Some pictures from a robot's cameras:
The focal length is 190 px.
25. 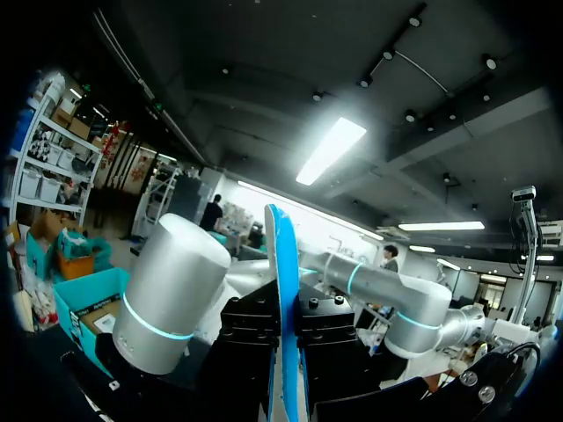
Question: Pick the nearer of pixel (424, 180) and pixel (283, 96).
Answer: Pixel (283, 96)

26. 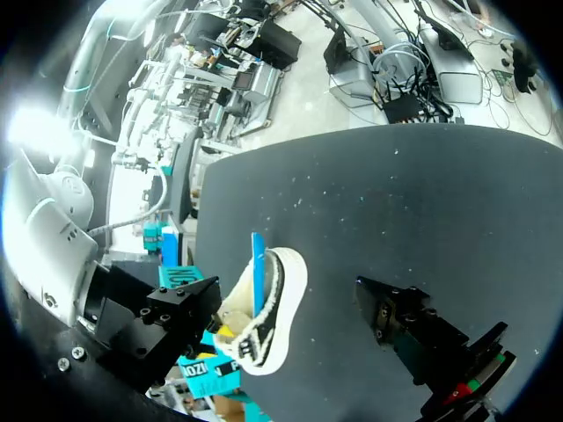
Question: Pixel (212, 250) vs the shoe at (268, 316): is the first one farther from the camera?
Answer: Yes

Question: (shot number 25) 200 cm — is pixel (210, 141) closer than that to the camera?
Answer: No

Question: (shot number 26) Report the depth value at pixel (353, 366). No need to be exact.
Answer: Roughly 17 cm

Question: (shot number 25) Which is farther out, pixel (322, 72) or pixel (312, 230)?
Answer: Pixel (312, 230)

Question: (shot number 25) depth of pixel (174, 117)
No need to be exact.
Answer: Roughly 254 cm

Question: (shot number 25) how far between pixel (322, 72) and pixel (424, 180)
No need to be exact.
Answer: Roughly 225 cm

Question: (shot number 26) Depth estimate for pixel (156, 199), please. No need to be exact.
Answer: Roughly 178 cm

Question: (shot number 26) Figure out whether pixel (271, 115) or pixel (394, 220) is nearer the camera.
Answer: Pixel (394, 220)

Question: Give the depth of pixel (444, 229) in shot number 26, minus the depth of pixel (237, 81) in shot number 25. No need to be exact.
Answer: -183 cm

